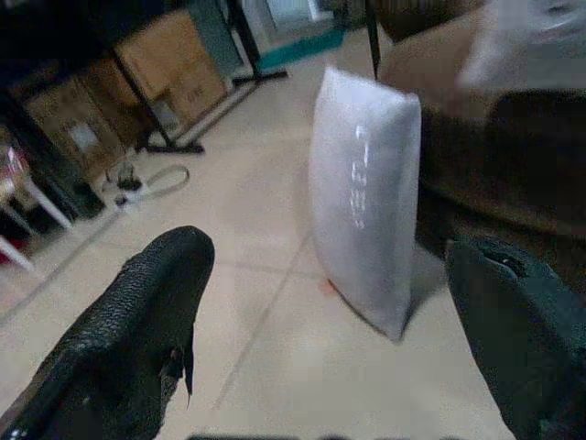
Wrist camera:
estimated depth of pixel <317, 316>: 75 cm
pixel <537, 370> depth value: 7 cm
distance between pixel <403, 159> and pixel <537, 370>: 45 cm
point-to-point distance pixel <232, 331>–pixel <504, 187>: 59 cm
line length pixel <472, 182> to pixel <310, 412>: 44 cm
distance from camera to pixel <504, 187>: 47 cm
